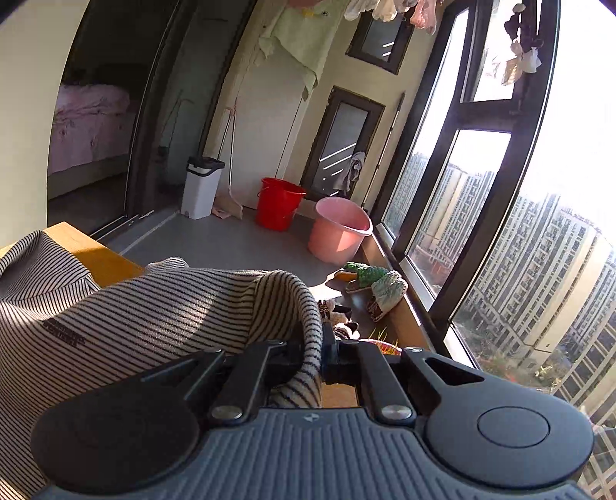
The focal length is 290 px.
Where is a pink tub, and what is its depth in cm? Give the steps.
Pixel: (341, 228)
Edges: (313, 226), (365, 236)
Apparent size = sqrt((365 - 313)^2 + (236 - 226)^2) = 53 px
Real size: about 35.4 cm
Distance = focal length * real size / apparent size = 290 * 35.4 / 53 = 193.7 cm
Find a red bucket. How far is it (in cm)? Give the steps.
Pixel: (279, 197)
Edges: (258, 198), (295, 211)
Apparent size = sqrt((295 - 258)^2 + (211 - 198)^2) = 39 px
Real size: about 28.6 cm
Distance = focal length * real size / apparent size = 290 * 28.6 / 39 = 212.7 cm
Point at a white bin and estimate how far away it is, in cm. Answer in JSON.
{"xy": [204, 172], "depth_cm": 168.6}
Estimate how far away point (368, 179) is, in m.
2.301
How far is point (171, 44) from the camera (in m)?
1.037
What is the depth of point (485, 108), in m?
1.072
